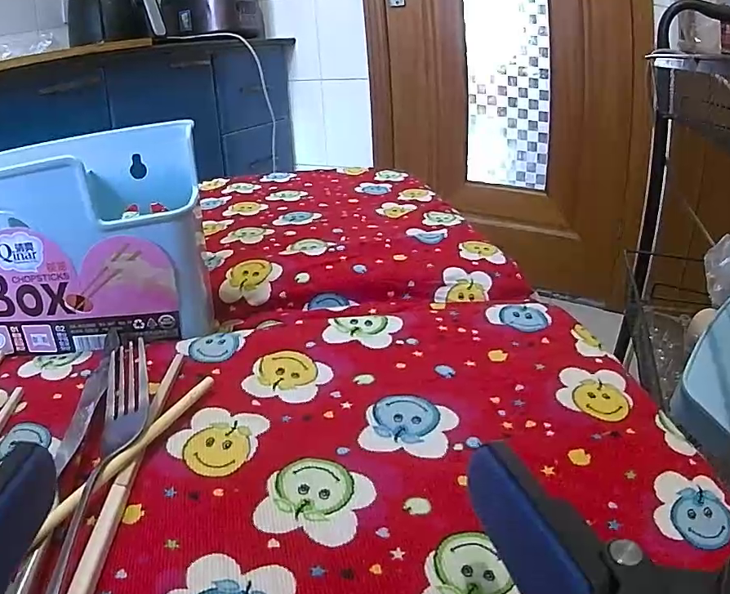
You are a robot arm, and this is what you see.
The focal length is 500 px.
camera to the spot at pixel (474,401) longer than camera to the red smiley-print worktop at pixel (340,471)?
yes

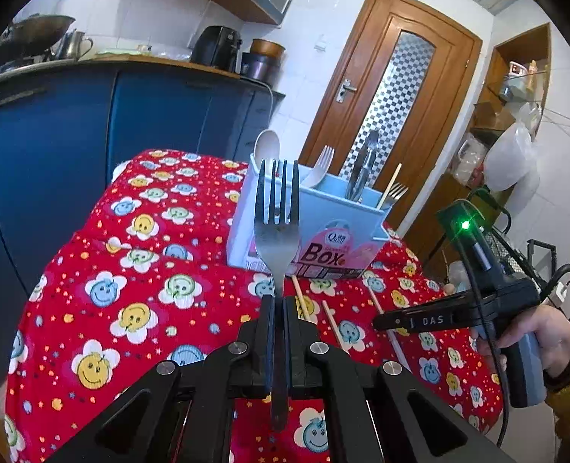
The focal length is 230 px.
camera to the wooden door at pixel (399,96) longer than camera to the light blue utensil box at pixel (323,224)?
yes

